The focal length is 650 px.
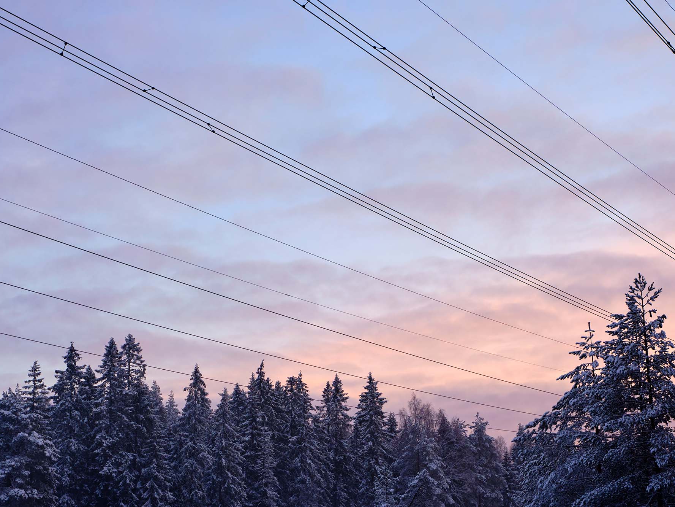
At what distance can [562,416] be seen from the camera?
109 feet

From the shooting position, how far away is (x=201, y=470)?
7049 centimetres

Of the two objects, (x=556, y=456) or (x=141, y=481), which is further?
(x=141, y=481)

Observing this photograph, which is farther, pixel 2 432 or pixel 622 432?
pixel 2 432

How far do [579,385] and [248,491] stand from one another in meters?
50.9

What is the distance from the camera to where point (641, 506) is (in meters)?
27.7

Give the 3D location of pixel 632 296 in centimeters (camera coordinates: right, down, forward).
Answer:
(1357, 199, 3022)

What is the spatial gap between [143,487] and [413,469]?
31.2 meters

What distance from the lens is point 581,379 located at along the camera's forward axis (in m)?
31.8

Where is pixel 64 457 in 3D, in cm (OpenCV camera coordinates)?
(-2780, 2078, 6661)

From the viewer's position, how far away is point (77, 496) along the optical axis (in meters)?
66.7

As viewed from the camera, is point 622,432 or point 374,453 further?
point 374,453

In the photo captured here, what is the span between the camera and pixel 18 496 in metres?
56.9

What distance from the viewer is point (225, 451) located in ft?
234

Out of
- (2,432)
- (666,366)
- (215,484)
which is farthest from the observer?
(215,484)

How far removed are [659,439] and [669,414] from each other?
1.38 metres

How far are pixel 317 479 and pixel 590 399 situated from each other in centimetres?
5345

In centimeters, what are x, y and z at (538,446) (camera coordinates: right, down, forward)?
(1053, 1013, 3446)

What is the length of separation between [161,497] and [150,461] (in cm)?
381

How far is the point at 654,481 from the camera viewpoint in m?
26.4

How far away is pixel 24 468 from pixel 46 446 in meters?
2.40

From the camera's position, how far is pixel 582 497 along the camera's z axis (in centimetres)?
2866

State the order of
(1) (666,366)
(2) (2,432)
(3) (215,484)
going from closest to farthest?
(1) (666,366) < (2) (2,432) < (3) (215,484)
